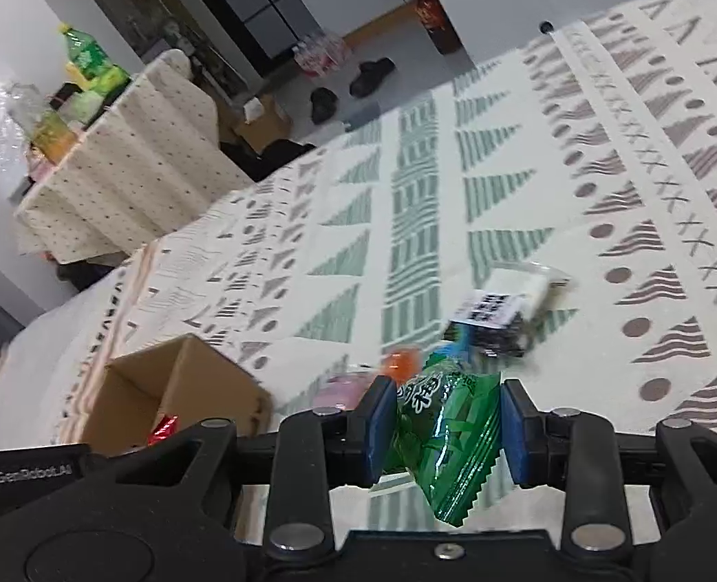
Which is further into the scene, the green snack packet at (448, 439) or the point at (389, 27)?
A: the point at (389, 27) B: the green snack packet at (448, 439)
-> A
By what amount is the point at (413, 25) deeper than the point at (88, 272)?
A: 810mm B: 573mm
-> A
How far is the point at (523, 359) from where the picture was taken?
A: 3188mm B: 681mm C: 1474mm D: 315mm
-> D
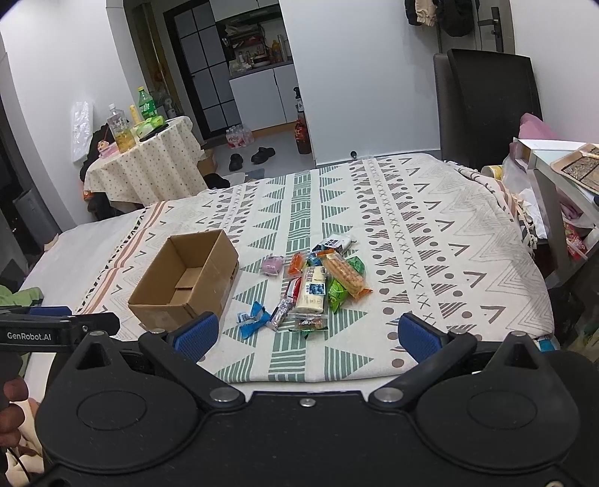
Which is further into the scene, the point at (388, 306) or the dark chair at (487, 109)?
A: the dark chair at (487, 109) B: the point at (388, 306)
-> A
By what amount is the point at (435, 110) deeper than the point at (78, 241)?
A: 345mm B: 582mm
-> B
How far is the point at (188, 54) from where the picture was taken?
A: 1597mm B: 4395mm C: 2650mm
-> C
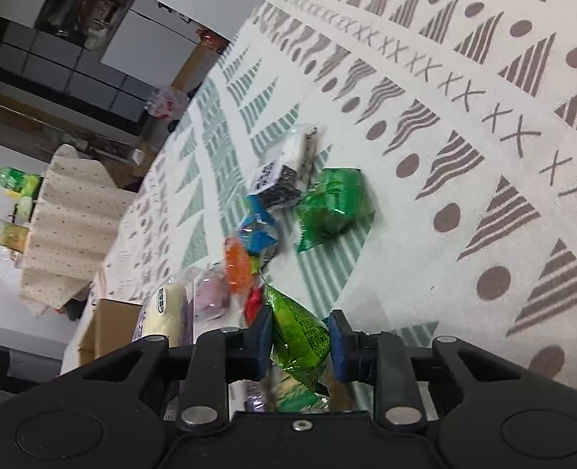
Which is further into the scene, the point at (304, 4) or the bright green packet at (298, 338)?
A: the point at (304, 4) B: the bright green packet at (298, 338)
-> A
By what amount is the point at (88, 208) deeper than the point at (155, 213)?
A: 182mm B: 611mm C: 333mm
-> C
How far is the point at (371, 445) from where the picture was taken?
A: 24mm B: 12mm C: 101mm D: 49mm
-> D
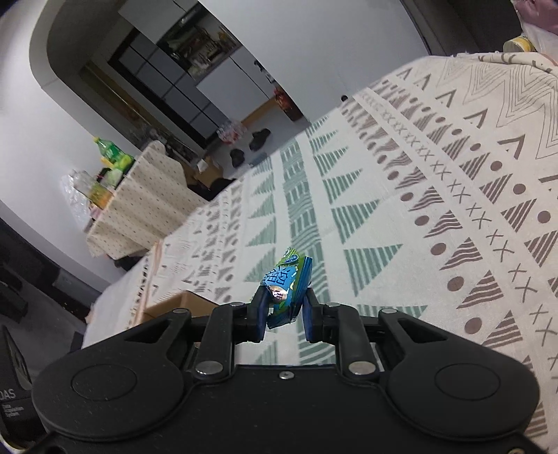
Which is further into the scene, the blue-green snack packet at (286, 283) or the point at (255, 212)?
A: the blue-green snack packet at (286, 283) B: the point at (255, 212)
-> B
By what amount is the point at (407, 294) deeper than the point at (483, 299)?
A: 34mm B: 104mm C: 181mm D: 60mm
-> D
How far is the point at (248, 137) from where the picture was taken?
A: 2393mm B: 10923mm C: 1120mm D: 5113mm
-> A
